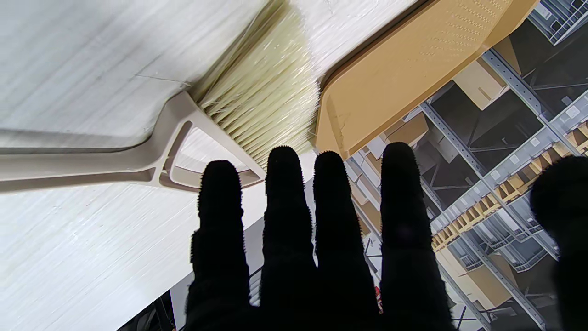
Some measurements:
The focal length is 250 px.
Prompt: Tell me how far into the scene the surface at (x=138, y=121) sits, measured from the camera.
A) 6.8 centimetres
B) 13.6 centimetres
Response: B)

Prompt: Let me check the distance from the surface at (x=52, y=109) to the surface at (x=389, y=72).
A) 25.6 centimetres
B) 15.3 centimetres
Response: A)

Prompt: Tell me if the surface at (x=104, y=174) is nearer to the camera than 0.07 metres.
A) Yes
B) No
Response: B)

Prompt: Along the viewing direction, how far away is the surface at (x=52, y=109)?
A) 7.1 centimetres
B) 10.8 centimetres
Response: B)

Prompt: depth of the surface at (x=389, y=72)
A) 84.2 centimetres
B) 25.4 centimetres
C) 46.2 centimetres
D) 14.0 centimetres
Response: B)

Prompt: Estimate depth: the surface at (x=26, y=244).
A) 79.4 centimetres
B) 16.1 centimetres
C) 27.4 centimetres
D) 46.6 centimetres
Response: B)

